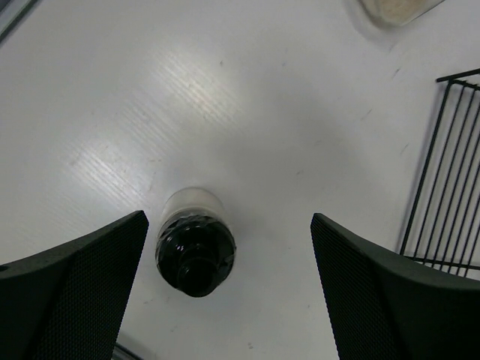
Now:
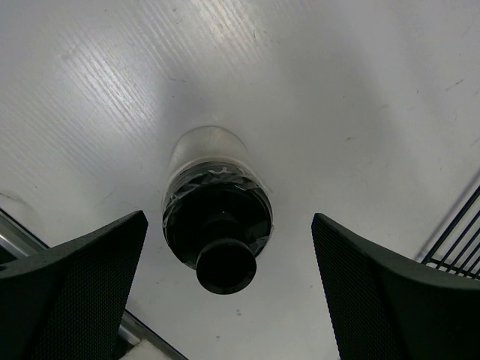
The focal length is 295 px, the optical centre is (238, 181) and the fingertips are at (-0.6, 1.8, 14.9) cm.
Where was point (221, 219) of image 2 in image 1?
[194, 247]
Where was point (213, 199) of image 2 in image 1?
[186, 235]
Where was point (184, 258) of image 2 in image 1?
[176, 285]
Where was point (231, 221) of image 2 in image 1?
[201, 248]
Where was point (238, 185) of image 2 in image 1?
[202, 222]
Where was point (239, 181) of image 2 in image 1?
[202, 219]
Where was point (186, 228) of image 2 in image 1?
[171, 260]
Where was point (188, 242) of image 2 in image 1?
[175, 270]
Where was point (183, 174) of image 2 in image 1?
[165, 224]
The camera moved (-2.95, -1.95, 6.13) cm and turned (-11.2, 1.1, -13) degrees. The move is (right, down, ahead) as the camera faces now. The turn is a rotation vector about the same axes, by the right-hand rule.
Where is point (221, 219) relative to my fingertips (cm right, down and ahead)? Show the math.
In image 1: (194, 247)
Lens distortion: small
With the camera's turn undone = (194, 247) rotated by (11.2, -1.1, 13) degrees = (182, 177)
Shift in y = 177 - 219 = -42 px
Pixels from centre = 177 - 181 = -4 px
Depth = (focal length * move down - pixels from centre * move ahead) / shift = (295 * (-1.95) - (-4) * 6.13) / (-42) = (-575.25 - (-24.52)) / (-42) = -550.73 / (-42) = 13.1 cm
Right of the camera = (x - centre x) * depth / focal length = (221 - 238) * 13.1 / 295 = -0.8 cm
Down from the camera = (y - centre y) * depth / focal length = (219 - 181) * 13.1 / 295 = 1.7 cm
Offset = (right, down, depth) - fingertips = (-0.8, 1.7, 13.1) - (-0.6, 1.8, 14.9) = (-0.2, -0.1, -1.8) cm
Between the fingers? maybe
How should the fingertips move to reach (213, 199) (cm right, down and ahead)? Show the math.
In image 1: (186, 235)
Lens distortion: small
With the camera's turn undone = (186, 235) rotated by (11.2, -1.1, 13) degrees = (177, 164)
Shift in x = 177 - 213 = -36 px
Pixels from centre = 177 - 238 = -61 px
Depth = (focal length * move right - pixels from centre * move ahead) / shift = (295 * (-2.95) - (-61) * 6.13) / (-36) = (-870.25 - (-373.93)) / (-36) = -496.32 / (-36) = 13.8 cm
Right of the camera = (x - centre x) * depth / focal length = (213 - 238) * 13.8 / 295 = -1.2 cm
Down from the camera = (y - centre y) * depth / focal length = (199 - 181) * 13.8 / 295 = 0.8 cm
Offset = (right, down, depth) - fingertips = (-1.2, 0.8, 13.8) - (-0.6, 1.8, 14.9) = (-0.6, -1.0, -1.1) cm
Between the fingers? maybe
